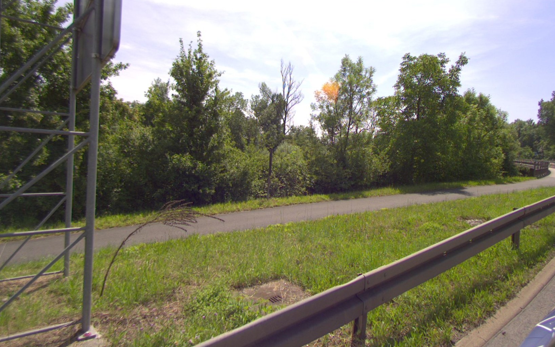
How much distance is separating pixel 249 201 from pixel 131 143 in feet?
13.6

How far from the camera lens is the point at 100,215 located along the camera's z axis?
383 inches

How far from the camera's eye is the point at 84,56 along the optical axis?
399 centimetres

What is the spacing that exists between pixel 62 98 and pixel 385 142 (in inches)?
584

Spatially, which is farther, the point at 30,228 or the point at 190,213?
the point at 190,213

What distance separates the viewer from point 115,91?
10224 mm

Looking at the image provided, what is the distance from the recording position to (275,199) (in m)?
12.2

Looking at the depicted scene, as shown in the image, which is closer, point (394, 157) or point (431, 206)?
point (431, 206)

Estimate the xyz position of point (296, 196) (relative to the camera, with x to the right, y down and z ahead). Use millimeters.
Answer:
(734, 831, 12641)

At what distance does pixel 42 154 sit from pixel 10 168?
0.91 metres

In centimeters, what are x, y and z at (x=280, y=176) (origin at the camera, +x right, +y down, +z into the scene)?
(13, 11, 1451)

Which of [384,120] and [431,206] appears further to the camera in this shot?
[384,120]

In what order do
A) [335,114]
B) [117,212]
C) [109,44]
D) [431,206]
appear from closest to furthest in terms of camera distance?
[109,44] < [431,206] < [117,212] < [335,114]

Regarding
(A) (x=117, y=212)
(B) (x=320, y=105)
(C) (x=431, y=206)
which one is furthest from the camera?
(B) (x=320, y=105)

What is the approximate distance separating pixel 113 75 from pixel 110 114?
1521 millimetres

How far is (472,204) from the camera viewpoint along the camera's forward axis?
408 inches

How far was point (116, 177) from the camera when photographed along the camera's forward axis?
11453 millimetres

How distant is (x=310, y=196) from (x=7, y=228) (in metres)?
9.04

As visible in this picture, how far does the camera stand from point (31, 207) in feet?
31.2

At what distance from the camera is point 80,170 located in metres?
10.8

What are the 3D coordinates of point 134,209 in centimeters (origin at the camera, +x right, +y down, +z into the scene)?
(-448, 106, 1059)

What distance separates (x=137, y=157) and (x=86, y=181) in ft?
5.10

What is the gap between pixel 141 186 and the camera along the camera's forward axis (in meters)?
10.8
